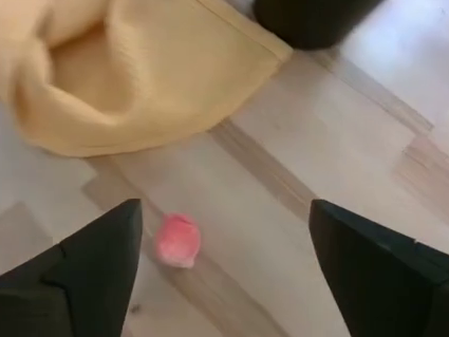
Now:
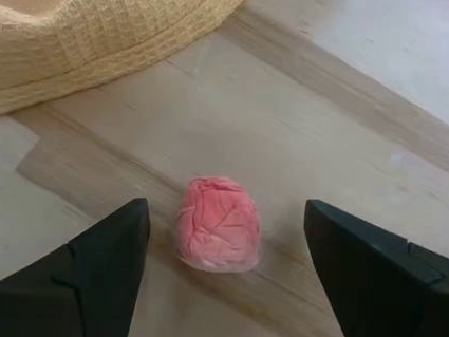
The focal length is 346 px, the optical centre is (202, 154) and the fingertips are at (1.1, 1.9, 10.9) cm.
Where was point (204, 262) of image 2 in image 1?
[165, 258]
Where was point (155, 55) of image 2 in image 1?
[168, 141]
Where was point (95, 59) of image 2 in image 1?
[134, 140]
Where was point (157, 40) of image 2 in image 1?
[169, 134]
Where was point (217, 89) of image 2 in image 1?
[199, 165]
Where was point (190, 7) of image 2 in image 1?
[190, 120]
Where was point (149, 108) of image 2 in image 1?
[159, 169]
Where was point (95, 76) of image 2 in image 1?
[132, 148]
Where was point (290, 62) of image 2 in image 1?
[246, 158]
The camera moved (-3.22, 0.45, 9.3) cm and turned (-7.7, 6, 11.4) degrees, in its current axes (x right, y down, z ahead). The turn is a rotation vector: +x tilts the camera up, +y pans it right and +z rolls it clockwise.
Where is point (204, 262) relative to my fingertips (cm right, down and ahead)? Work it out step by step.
In image 1: (165, 258)
Lens distortion: small
With the camera's turn undone = (165, 258) rotated by (7.7, -6, -11.4) degrees = (146, 219)
Shift in x = 146 - 204 = -58 px
Pixels from centre = 146 - 202 = -56 px
Depth = (focal length * move right - pixels from centre * move ahead) / shift = (346 * (-3.22) - (-56) * 9.3) / (-58) = (-1114.12 - (-520.8)) / (-58) = -593.32 / (-58) = 10.2 cm
Right of the camera = (x - centre x) * depth / focal length = (204 - 202) * 10.2 / 346 = 0.1 cm
Down from the camera = (y - centre y) * depth / focal length = (262 - 154) * 10.2 / 346 = 3.2 cm
From the fingertips = (right, down, depth) - fingertips = (0.1, 3.2, 10.2) - (1.1, 1.9, 10.9) = (-1.0, 1.3, -0.7) cm
Would closing now pinch that exact spot? yes
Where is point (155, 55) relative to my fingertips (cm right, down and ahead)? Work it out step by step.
In image 1: (168, 141)
Lens distortion: small
With the camera's turn undone = (168, 141) rotated by (7.7, -6, -11.4) degrees = (124, 104)
Shift in y = 104 - 55 = 49 px
Pixels from centre = 104 - 154 = -50 px
Depth = (focal length * move down - pixels from centre * move ahead) / shift = (346 * 0.45 - (-50) * 9.3) / 49 = (155.7 - (-465)) / 49 = 620.7 / 49 = 12.7 cm
Right of the camera = (x - centre x) * depth / focal length = (155 - 202) * 12.7 / 346 = -1.7 cm
Down from the camera = (y - centre y) * depth / focal length = (55 - 154) * 12.7 / 346 = -3.6 cm
From the fingertips = (right, down, depth) - fingertips = (-1.7, -3.6, 12.7) - (1.1, 1.9, 10.9) = (-2.8, -5.5, 1.8) cm
Would closing now pinch that exact spot? no
